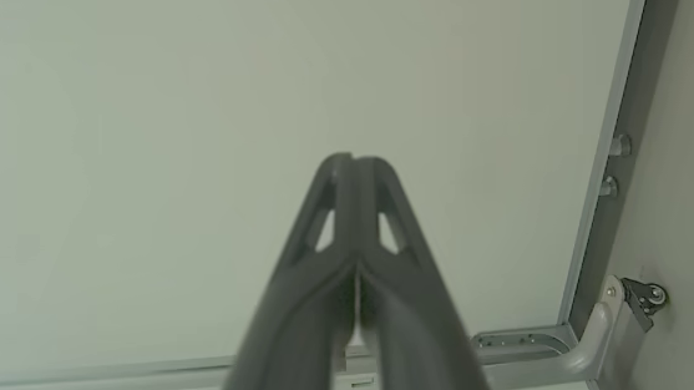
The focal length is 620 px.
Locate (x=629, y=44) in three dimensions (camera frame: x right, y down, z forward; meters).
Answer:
(0.380, -0.202, 0.809)

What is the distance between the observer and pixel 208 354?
3.650 feet

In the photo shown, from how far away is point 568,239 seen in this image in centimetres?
102.0

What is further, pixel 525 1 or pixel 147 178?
pixel 147 178

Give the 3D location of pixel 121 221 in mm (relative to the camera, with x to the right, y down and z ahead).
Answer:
(-336, 38, 917)

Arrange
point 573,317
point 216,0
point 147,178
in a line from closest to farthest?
point 216,0, point 147,178, point 573,317

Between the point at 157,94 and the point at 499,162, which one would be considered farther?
the point at 499,162

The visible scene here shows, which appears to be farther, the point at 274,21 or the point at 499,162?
the point at 499,162

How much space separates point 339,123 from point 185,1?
0.865 feet

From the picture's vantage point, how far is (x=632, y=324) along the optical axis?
3.267ft

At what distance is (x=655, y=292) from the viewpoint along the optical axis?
0.906 meters

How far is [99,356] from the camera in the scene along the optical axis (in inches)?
43.16

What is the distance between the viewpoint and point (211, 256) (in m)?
0.974

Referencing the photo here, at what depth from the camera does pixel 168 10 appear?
72.7 centimetres

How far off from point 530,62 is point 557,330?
21.40 inches

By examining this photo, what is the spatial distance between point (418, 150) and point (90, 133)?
1.500ft

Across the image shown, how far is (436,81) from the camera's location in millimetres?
821

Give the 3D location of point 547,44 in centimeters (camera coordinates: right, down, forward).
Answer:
(26.6, -20.0, 79.9)

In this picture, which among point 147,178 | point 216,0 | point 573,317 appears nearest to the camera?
point 216,0

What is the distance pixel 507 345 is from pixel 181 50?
0.760 meters

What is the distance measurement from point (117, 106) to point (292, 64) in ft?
0.787

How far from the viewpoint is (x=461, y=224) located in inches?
38.68

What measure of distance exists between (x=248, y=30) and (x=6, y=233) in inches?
19.43
